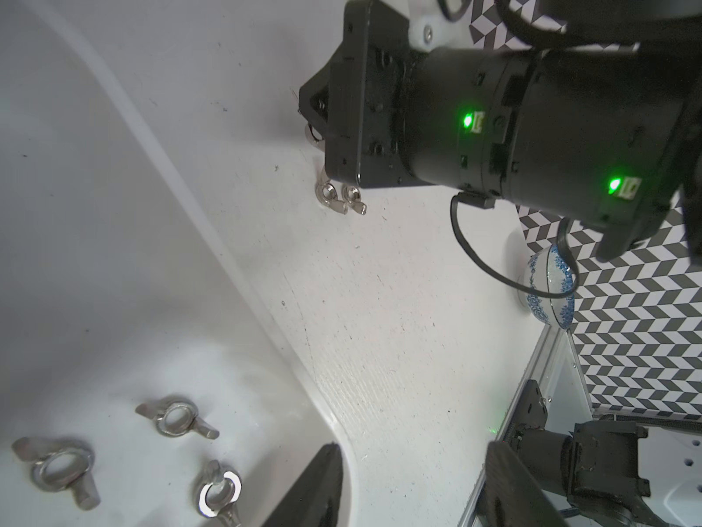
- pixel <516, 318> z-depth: 38.1 cm
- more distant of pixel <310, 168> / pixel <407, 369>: Pixel <407, 369>
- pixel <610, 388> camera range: 48.6 cm
